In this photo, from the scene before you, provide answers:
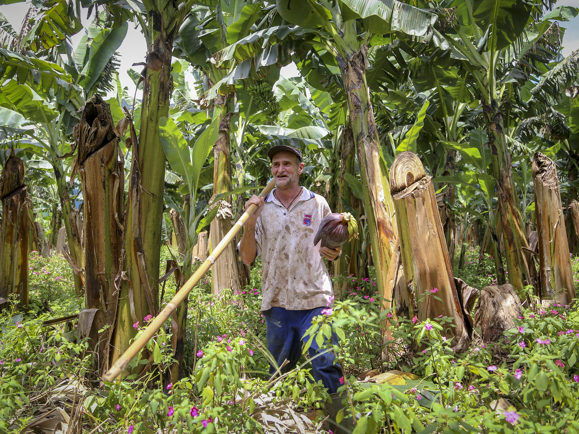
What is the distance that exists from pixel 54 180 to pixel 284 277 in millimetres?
13302

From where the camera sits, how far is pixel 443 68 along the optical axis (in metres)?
5.59

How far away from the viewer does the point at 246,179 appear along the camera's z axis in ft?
42.9

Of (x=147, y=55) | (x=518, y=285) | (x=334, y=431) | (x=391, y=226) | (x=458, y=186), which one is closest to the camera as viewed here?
(x=334, y=431)

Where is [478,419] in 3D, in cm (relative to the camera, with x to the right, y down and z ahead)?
(69, 74, 135)

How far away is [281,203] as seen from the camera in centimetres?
278

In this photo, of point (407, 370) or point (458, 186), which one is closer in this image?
point (407, 370)

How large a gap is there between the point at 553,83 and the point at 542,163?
11.2ft

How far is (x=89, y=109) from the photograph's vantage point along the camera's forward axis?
106 inches

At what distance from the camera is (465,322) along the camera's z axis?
2.69 m

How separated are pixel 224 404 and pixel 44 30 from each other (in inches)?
192

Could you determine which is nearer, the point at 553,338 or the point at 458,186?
the point at 553,338

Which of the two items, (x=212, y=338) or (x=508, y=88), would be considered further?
(x=508, y=88)

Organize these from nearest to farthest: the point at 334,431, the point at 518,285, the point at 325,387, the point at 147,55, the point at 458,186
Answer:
1. the point at 334,431
2. the point at 325,387
3. the point at 147,55
4. the point at 518,285
5. the point at 458,186

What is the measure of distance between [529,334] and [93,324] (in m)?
2.94

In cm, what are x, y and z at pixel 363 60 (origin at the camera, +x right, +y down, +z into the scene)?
(74, -159, 378)

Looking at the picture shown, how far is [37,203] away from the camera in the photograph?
53.5ft

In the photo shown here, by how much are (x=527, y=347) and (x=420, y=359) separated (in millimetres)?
844

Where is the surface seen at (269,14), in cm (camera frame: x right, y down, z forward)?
(-24, -246, 452)

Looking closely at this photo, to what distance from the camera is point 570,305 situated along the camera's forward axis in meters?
4.04

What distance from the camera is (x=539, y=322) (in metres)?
2.18

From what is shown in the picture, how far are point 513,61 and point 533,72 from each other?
0.48 metres

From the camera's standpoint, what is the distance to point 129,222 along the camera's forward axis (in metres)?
2.65
